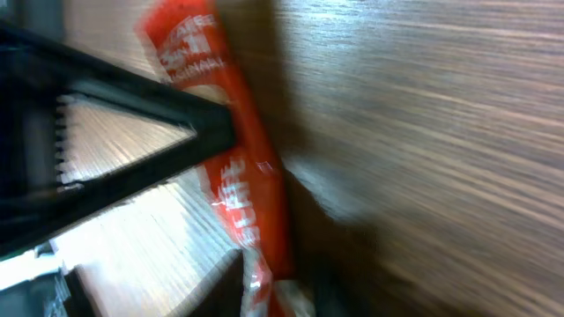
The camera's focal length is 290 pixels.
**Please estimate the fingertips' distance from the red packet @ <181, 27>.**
around 9.9 cm

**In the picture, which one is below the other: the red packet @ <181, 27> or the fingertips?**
the fingertips

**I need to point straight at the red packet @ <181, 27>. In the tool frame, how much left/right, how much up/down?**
left 4.0 cm, up 7.1 cm

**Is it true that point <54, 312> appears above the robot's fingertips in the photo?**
no

